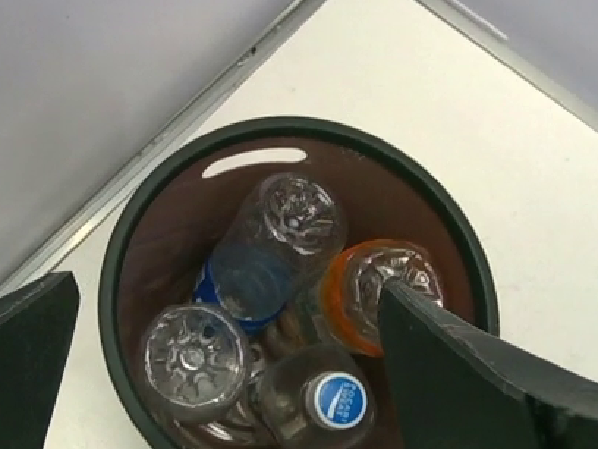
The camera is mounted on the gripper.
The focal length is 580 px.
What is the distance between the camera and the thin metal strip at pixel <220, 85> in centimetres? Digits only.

59.7

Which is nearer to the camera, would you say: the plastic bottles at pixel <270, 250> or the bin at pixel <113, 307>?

bin

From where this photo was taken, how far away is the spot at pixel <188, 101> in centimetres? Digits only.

58.9

